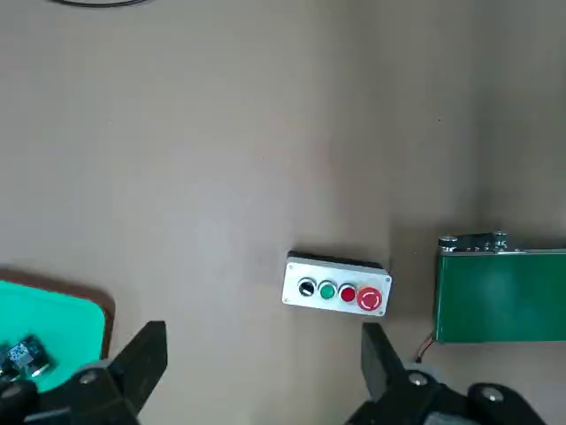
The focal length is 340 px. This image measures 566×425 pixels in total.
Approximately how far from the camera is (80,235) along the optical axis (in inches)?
24.03

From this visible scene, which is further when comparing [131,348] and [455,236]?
[455,236]

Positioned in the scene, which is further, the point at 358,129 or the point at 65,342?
the point at 65,342

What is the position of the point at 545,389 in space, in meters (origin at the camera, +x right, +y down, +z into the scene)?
(0.502, 0.331, 0.657)

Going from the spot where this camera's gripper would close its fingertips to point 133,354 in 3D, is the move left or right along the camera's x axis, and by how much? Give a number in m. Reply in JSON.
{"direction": "left", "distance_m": 0.042}

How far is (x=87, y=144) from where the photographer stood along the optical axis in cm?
58.1

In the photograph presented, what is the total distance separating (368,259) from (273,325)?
8.36 inches

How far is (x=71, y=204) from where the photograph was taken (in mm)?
600

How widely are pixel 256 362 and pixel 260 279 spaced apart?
168 millimetres

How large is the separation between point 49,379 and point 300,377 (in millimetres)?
481

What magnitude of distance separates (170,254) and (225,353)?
21.7 cm

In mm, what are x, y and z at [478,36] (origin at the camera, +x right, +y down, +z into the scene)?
(310, -290, 545)

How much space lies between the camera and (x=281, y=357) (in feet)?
2.13

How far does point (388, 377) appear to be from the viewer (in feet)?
0.35

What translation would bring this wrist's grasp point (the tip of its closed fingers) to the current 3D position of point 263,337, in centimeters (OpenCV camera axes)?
(-3.0, 17.5, 48.7)

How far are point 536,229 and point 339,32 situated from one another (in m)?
0.48

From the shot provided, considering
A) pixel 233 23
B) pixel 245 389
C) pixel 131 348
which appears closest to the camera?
pixel 131 348

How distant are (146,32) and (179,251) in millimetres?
366

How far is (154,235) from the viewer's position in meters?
0.61

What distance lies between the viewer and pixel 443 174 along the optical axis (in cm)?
58.6

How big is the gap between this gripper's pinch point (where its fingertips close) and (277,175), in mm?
449

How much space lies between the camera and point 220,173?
0.59 meters

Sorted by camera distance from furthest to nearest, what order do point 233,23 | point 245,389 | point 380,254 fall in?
point 245,389
point 380,254
point 233,23

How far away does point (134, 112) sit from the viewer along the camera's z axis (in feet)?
1.87

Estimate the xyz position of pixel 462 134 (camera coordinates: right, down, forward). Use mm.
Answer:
(300, -140, 573)

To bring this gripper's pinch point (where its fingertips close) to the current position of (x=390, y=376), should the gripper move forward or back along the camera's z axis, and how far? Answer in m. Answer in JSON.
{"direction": "back", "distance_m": 0.051}
